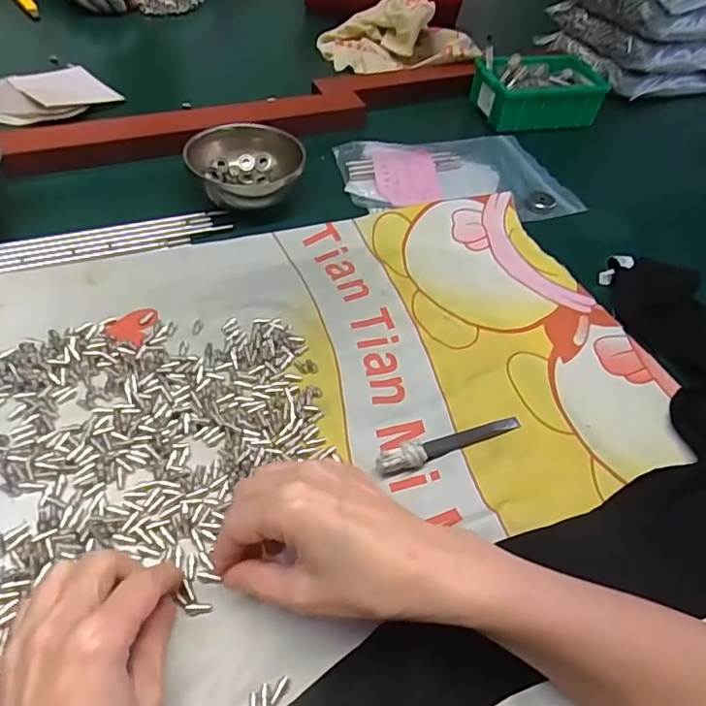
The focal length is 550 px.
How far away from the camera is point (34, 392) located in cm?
36.7

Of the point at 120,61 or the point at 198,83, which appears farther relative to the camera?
the point at 198,83

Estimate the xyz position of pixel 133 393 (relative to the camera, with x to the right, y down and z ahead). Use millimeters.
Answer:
(-149, 27, 374)

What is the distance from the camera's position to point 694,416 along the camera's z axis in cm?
37.7

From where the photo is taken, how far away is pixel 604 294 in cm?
47.7

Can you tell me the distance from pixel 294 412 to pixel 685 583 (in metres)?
0.261

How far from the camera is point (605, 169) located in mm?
728

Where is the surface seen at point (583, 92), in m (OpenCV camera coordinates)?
(0.262, -0.296, 0.627)

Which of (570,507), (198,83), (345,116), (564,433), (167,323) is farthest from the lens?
(198,83)

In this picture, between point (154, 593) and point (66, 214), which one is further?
point (66, 214)

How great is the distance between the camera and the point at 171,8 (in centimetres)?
78.4

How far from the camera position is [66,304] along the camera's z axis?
0.420 m

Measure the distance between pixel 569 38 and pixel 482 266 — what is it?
482mm

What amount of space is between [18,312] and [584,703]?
0.433 metres

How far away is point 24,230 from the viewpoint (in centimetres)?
48.2

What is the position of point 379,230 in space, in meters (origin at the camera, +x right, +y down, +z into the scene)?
(0.024, -0.112, 0.505)

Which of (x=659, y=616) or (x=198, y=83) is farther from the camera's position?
(x=198, y=83)

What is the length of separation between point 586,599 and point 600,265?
346 millimetres

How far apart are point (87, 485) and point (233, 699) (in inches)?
5.82

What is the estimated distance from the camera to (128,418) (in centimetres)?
36.0

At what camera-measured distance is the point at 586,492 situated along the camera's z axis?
349mm

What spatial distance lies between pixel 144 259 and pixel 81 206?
0.111m

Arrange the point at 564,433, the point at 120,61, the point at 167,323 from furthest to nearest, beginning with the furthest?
the point at 120,61, the point at 167,323, the point at 564,433
